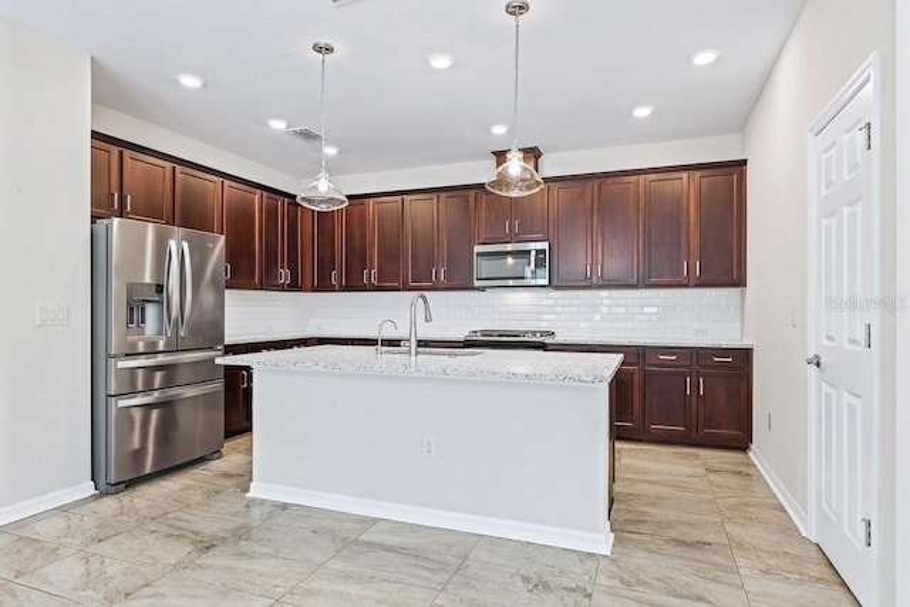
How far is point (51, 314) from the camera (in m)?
3.043
